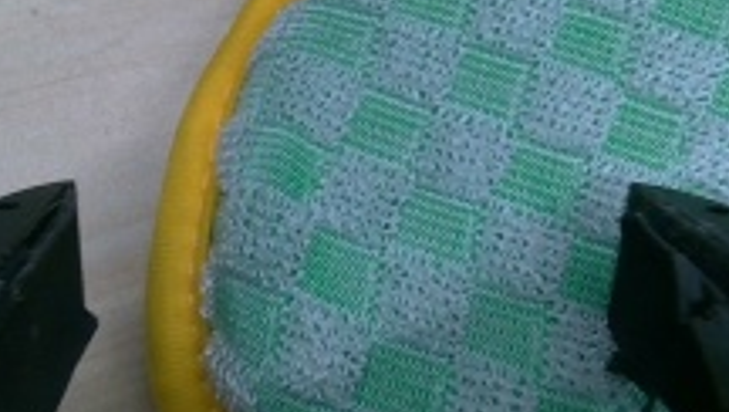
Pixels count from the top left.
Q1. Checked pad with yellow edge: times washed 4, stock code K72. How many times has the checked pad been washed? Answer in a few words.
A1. 4 times

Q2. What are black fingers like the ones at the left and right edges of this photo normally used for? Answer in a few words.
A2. gripping and picking up objects

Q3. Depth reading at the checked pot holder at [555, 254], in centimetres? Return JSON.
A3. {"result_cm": 11.3}

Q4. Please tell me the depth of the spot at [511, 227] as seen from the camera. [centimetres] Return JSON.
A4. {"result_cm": 11.2}

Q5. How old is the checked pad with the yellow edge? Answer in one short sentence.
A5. I can't tell its age from the photo.

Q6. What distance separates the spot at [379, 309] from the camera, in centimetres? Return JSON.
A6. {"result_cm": 10.7}

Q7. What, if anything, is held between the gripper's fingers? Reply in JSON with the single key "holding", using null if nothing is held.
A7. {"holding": null}

